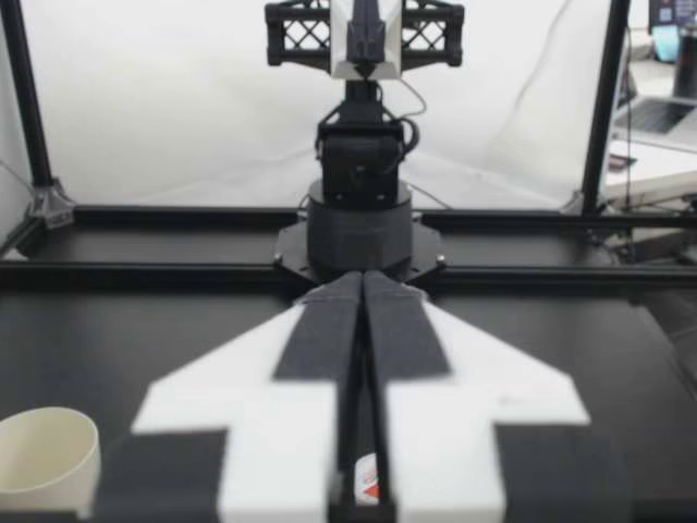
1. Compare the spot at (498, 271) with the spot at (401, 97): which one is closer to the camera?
the spot at (498, 271)
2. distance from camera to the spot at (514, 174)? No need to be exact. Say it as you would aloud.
ninety-three centimetres
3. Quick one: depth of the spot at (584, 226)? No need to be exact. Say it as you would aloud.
eighty-six centimetres
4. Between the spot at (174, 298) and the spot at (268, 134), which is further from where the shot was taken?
the spot at (268, 134)
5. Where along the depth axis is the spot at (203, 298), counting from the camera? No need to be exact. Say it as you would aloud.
seventy-one centimetres
